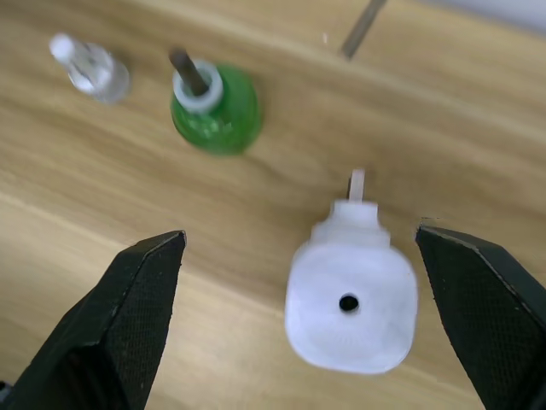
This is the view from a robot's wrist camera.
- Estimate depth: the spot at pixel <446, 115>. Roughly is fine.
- 17 cm
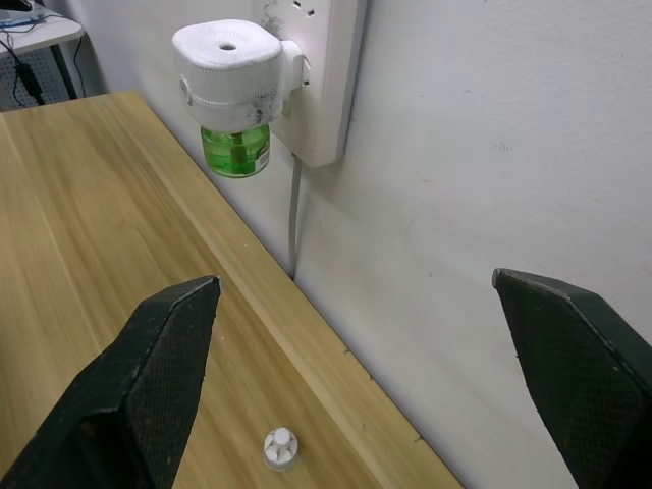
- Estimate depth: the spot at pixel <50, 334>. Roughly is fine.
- 34 cm
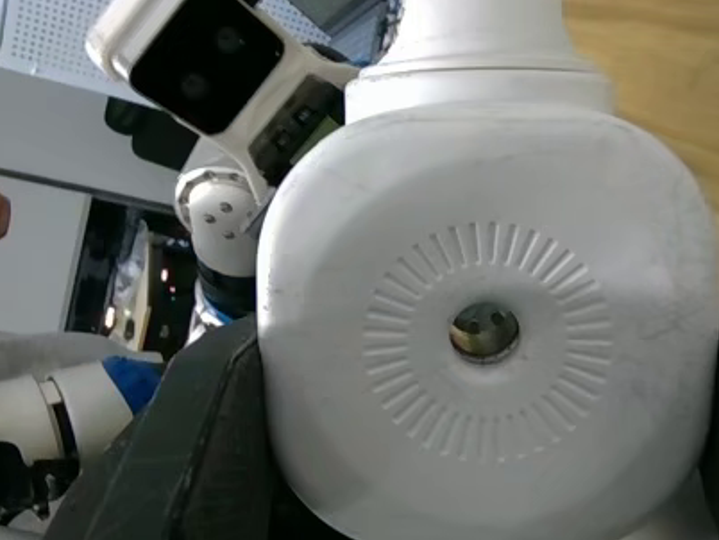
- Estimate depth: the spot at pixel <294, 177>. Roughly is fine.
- 8 cm
